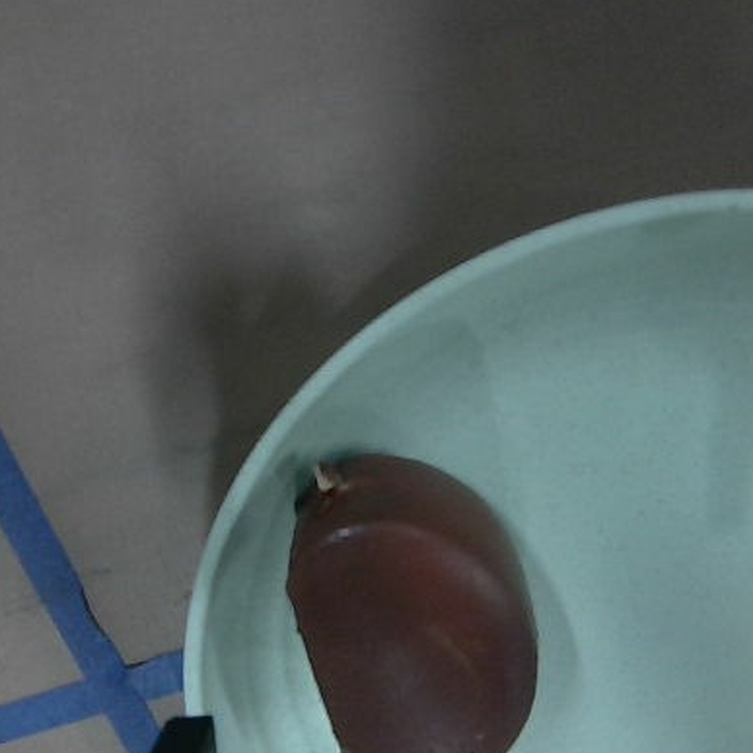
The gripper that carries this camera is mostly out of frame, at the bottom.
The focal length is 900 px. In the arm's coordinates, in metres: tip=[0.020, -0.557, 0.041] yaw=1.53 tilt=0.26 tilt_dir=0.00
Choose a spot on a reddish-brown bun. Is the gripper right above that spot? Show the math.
Reddish-brown bun: pixel (413, 652)
Spot straight below the gripper: (485, 732)
Offset right in the image ~ -0.013 m
Offset up in the image ~ 0.017 m
Image right, in the arm's axes = (cos(yaw), sin(yaw)) = (cos(1.53), sin(1.53)) = (0.041, 0.999)
Image up, in the arm's axes = (-sin(yaw), cos(yaw)) = (-0.999, 0.041)
Move = offset right * image right + offset up * image up = -0.013 * (0.041, 0.999) + 0.017 * (-0.999, 0.041) = (-0.018, -0.012) m
New position = tip + move = (0.020, -0.557) + (-0.018, -0.012) = (0.002, -0.569) m
Distance to move = sqrt((-0.018)**2 + (-0.012)**2) = 0.022 m
Lined up (within 0.02 m)? 0.022 >= 0.02, so no
